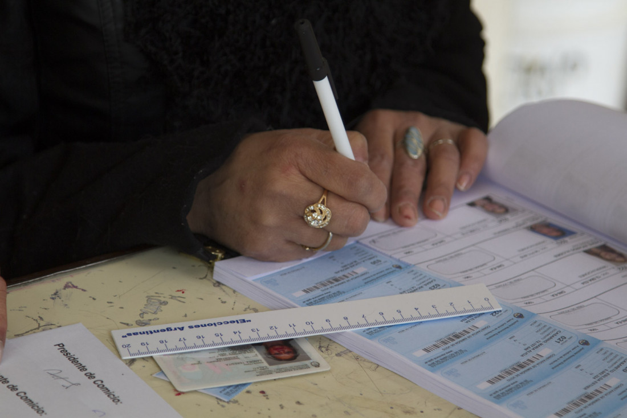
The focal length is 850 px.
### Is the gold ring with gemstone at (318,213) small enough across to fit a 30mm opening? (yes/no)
Yes

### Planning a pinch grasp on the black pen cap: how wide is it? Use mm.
10mm

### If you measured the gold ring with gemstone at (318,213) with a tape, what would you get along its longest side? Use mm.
24mm

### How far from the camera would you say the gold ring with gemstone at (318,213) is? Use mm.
507mm

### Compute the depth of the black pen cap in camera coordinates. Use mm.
485mm

